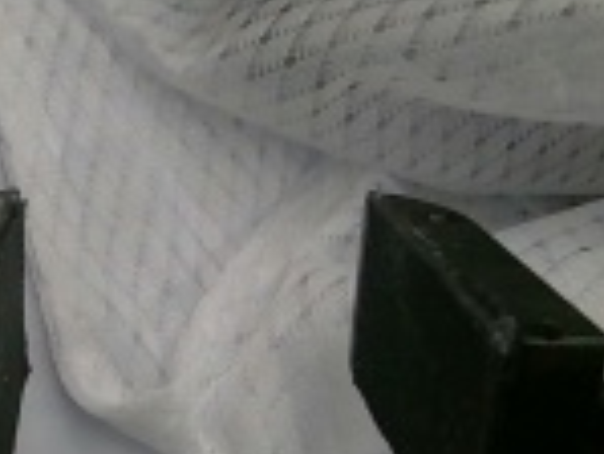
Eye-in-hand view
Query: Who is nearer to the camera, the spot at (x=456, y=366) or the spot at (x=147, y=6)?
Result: the spot at (x=456, y=366)
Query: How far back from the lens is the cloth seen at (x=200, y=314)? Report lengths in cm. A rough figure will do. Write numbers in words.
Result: sixteen centimetres
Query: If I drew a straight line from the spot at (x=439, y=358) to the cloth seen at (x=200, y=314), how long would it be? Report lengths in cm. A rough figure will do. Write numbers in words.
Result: eight centimetres
